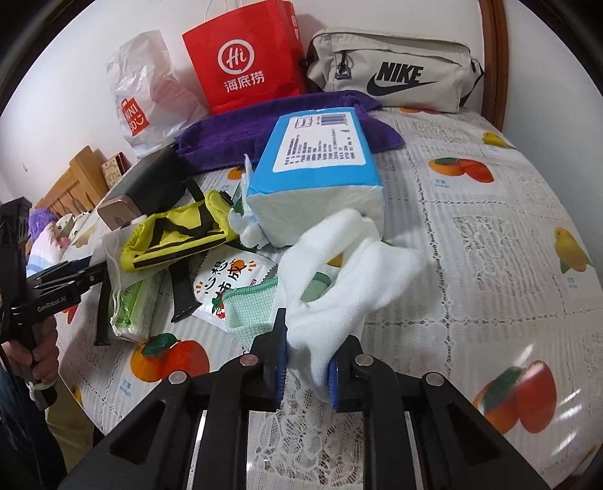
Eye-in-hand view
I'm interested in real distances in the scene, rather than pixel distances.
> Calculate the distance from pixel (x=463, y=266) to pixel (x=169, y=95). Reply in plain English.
Pixel (x=169, y=95) lies at a distance from pixel (x=463, y=266) of about 61.8 cm.
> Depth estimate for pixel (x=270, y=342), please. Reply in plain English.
The camera sees pixel (x=270, y=342) at a depth of 8.8 cm.
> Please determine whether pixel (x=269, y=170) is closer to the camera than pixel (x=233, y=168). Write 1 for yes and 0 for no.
1
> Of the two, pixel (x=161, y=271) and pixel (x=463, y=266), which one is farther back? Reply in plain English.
Between pixel (x=161, y=271) and pixel (x=463, y=266), the greater distance from the camera belongs to pixel (x=161, y=271).
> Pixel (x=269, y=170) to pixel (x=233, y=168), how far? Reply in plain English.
Measured in 3D, the distance from pixel (x=269, y=170) to pixel (x=233, y=168) is 16.3 cm.
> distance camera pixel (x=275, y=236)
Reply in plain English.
The camera is separated from pixel (x=275, y=236) by 17.5 cm.
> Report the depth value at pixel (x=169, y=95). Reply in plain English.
The depth of pixel (x=169, y=95) is 36.7 cm.
